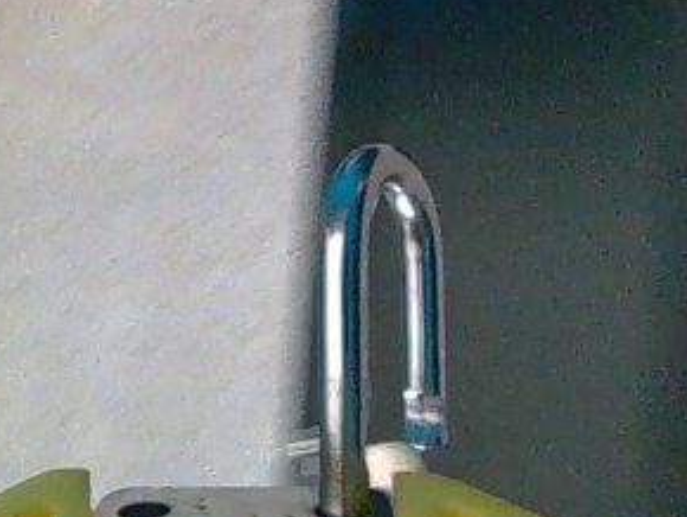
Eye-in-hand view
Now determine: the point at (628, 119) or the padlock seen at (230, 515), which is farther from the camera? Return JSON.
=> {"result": "point at (628, 119)"}
